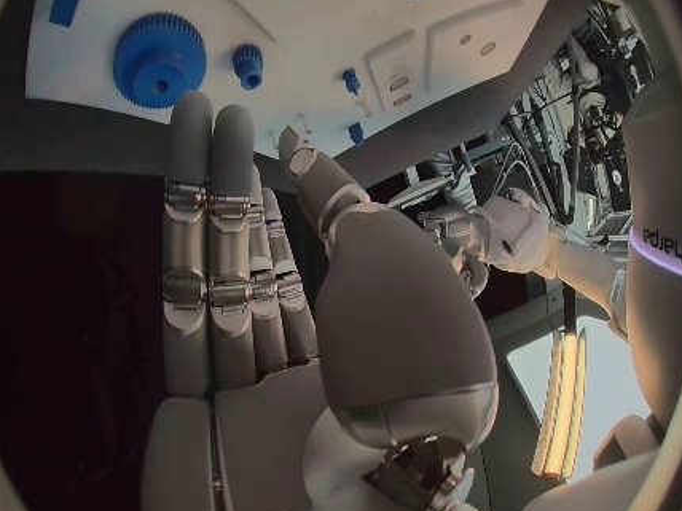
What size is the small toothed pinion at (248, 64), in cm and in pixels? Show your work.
Actual span ≈ 2.6 cm
Endpoints: (248, 45), (248, 88)
Span in pixels = 88 - 45 = 43 px
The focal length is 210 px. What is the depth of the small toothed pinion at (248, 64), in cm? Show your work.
Depth = focal length * actual span / span in pixels = 210 * 2.6 / 43 = 12.7 cm
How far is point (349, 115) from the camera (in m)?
0.26
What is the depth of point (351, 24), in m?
0.13
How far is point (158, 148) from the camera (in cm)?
17.2
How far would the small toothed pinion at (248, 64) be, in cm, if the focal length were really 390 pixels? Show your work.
Depth = focal length * actual span / span in pixels = 390 * 2.6 / 43 = 23.6 cm
